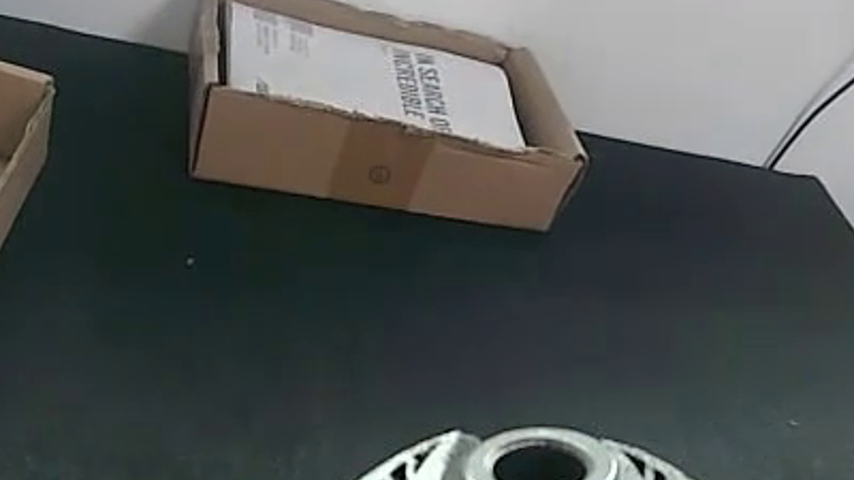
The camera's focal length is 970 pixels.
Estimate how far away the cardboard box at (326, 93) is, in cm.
47.7
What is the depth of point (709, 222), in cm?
63.4
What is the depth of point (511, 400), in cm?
43.4
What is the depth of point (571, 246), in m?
0.55
